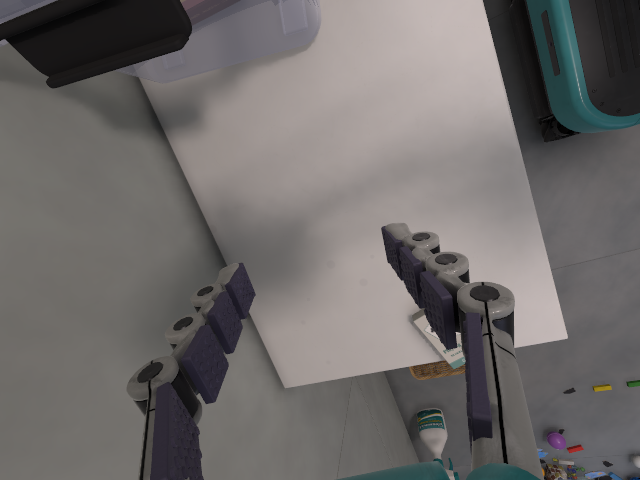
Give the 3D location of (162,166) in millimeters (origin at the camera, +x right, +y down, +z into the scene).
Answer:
(-216, -101, 389)

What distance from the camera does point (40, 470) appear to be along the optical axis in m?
0.19

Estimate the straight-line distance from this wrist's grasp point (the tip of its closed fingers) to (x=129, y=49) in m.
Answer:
0.19

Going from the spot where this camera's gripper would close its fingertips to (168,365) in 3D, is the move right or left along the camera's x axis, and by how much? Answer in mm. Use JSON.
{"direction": "left", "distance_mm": 47}

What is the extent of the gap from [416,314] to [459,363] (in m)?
0.09

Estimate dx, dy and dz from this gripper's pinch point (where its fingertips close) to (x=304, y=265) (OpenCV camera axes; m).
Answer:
(-0.021, 0.020, 0.267)

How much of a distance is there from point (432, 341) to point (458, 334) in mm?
34

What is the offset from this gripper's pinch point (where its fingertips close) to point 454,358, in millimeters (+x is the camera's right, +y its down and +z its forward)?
(184, 143, 235)

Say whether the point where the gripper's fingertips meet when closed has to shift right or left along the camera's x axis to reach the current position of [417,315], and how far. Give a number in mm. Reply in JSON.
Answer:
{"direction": "right", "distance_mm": 135}

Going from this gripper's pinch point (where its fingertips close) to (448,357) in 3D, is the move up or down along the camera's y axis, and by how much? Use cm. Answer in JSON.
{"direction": "down", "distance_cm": 14.2}

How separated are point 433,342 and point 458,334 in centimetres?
3.4

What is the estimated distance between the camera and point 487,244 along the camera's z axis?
13.90 inches

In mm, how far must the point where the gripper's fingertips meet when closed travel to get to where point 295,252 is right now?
267

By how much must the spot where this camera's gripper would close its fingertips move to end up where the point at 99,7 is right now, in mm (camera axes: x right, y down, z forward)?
(-130, -157, 21)

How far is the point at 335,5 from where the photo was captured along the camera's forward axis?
32.1 cm

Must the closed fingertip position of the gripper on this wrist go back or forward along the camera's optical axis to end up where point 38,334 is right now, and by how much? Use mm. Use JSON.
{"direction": "forward", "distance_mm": 67}

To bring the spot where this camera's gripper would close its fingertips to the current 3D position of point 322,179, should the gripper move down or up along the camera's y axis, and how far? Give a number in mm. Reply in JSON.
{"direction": "up", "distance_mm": 98}

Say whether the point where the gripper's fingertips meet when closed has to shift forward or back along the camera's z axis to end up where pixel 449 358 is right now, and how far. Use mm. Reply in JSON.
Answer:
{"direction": "forward", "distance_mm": 236}

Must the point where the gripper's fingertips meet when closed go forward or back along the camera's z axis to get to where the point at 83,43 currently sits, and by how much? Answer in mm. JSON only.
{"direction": "forward", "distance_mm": 38}

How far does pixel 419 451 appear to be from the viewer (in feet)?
4.14
